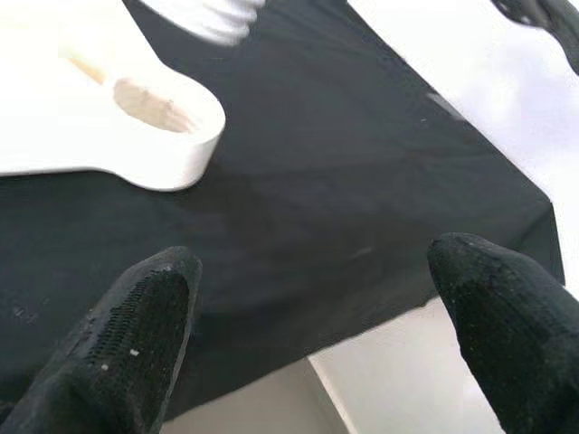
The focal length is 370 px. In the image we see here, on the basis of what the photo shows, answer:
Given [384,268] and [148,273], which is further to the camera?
[384,268]

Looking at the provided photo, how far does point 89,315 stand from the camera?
6.8 centimetres

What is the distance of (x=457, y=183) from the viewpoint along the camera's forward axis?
15.28 inches

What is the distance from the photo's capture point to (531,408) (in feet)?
0.204

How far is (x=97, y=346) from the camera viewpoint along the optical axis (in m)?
0.061

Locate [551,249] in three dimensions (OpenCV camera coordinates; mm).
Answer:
(331, 44, 462)

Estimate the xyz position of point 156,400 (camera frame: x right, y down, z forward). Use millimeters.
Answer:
(-25, 35, 70)

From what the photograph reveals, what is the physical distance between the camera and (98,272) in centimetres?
16.9

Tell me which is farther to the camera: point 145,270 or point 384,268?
point 384,268

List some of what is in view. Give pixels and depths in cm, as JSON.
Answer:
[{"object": "corner socket", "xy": [148, 113], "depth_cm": 22.2}]

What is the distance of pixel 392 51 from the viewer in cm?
62.6

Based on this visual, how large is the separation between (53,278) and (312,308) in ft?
0.479

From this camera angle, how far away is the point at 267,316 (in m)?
0.217

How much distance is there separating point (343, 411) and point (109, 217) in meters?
0.785

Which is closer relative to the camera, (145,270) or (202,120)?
(145,270)

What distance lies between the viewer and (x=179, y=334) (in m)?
0.082

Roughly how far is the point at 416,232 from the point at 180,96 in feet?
0.695

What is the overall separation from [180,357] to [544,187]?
53.0 centimetres
